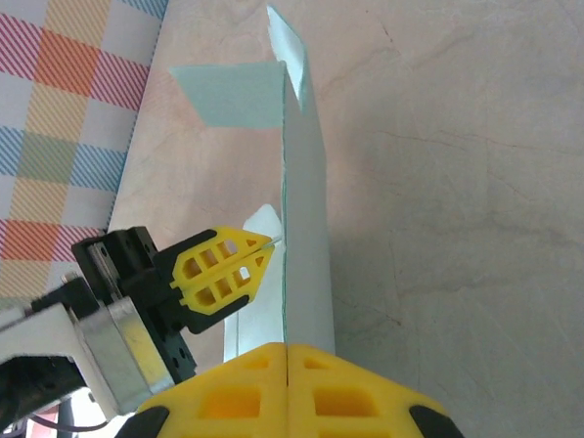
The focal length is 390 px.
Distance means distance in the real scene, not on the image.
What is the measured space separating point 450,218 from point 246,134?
242mm

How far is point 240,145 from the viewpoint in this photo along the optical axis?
0.405 meters

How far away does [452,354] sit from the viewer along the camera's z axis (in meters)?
0.210

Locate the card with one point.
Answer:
[305, 209]

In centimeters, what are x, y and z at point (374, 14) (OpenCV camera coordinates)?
(6.0, -15.1, 28.3)

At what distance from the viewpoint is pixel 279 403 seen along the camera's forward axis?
65 millimetres

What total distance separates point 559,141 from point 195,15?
514 millimetres

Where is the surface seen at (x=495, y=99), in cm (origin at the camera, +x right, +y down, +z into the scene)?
(11.0, -6.5, 20.9)

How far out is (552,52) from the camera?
0.191m

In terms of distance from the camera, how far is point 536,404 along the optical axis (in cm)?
17.8

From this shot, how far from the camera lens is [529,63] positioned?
198 mm

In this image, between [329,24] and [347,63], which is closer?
[347,63]

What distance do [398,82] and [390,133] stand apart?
0.035 meters

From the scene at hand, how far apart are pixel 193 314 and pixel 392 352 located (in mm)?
123

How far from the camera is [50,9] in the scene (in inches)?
23.71

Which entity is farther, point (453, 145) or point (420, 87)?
point (420, 87)

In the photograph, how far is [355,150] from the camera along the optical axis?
0.281 meters
